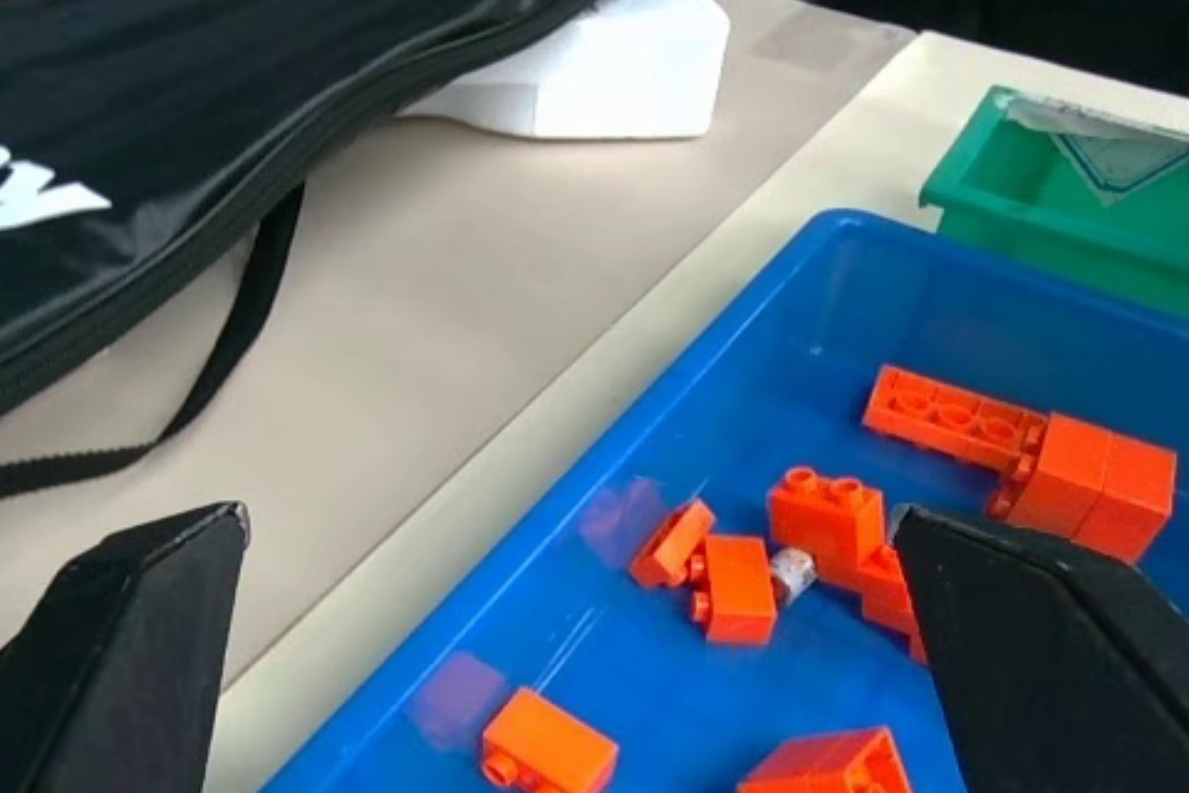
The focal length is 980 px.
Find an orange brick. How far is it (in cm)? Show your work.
Pixel: (538, 752)
Opposite edges: (522, 792), (572, 718)
Size in pixels = √((572 − 522)² + (792 − 718)²) = 89 px
Real size ≈ 2.2 cm
Distance = focal length × real size ÷ size in pixels = 980 × 2.2 ÷ 89 = 24.2 cm
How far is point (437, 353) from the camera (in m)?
0.373
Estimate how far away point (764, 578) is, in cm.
27.8
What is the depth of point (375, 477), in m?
0.324
